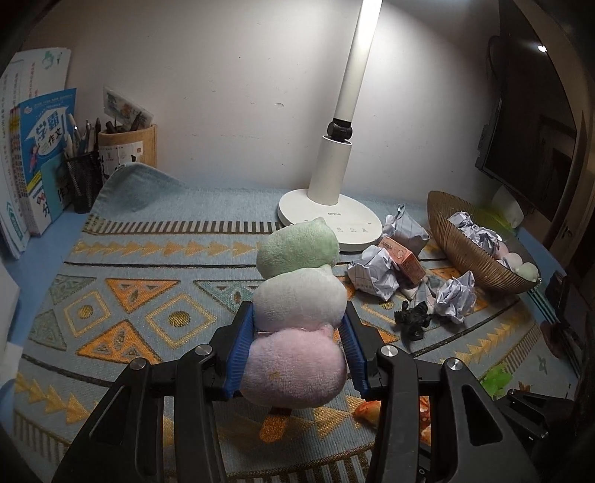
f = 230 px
Operator: Work out how far the spot at pixel (259, 127) is from the camera's viewpoint. In centimetres, please.
Robot: 32.3 centimetres.
Operator: Which sits in front relative to the camera, the spot at pixel (226, 218) or the spot at pixel (449, 185)?
Robot: The spot at pixel (226, 218).
Operator: What is the depth value of the spot at pixel (339, 176) (centimetres)?
Robot: 32.2 centimetres.
